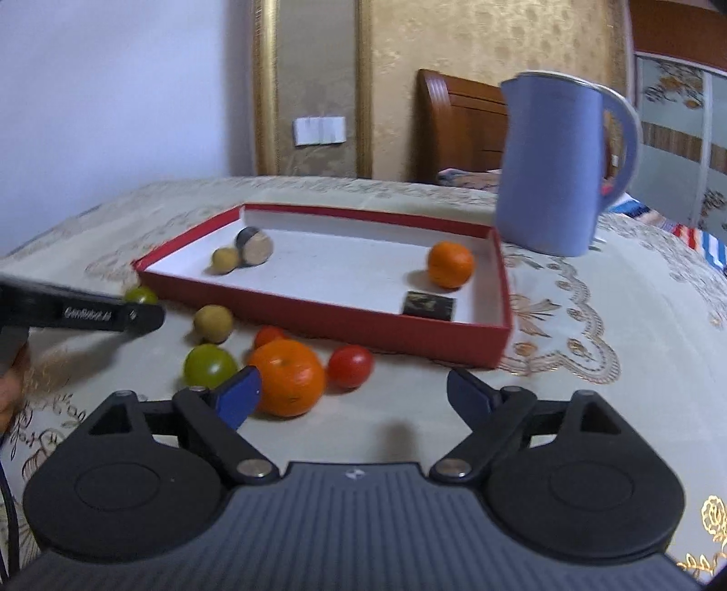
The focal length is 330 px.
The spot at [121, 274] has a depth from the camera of 12.9 in.
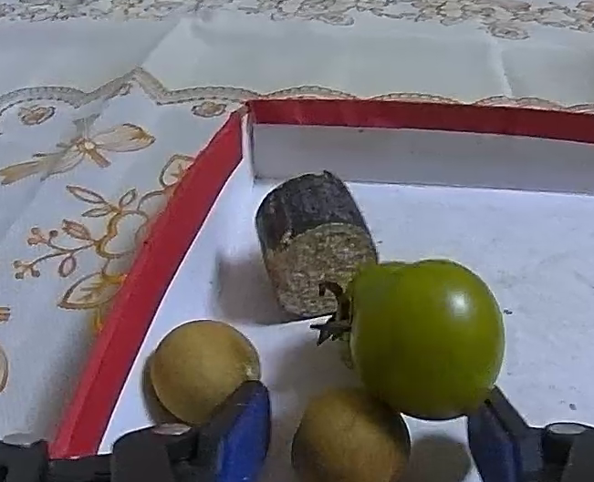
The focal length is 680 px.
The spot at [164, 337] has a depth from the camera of 6.9 in.
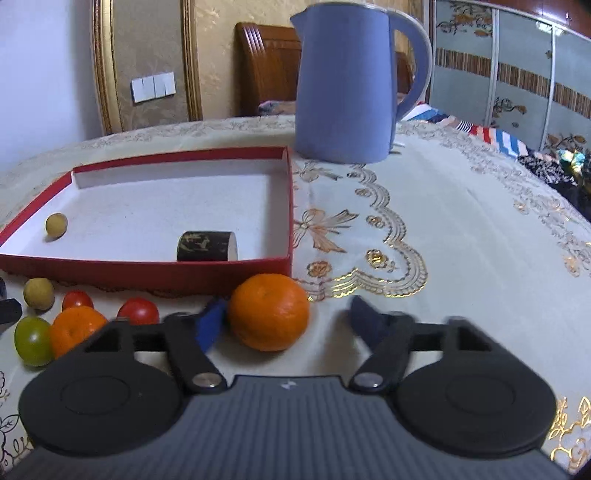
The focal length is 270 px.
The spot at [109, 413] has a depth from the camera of 1.5 in.
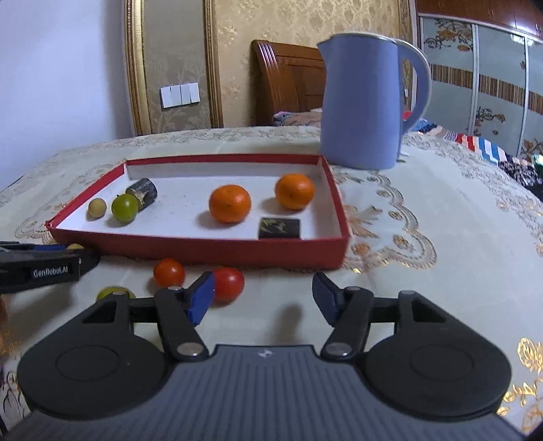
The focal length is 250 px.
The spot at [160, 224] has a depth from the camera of 10.7 in.
